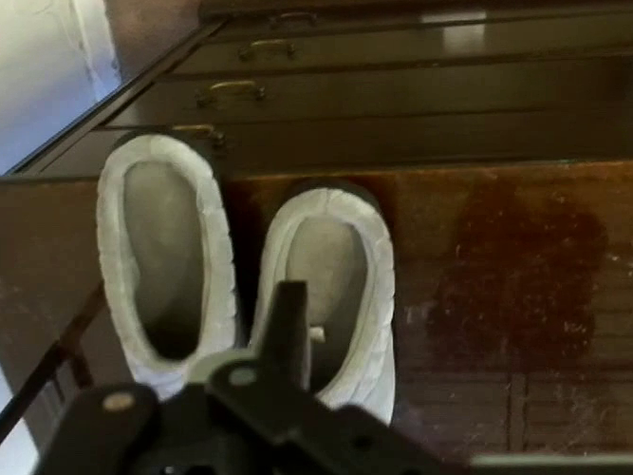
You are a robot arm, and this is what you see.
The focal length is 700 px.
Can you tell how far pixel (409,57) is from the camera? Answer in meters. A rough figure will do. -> That's 0.74 m.
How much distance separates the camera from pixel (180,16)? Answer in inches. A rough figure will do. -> Depth: 46 in.
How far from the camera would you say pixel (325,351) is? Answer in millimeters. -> It's about 488 mm away.
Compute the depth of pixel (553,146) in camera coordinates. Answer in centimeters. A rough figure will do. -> Roughly 48 cm from the viewpoint.
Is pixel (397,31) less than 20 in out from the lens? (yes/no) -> No
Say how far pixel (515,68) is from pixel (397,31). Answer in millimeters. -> I get 236 mm.
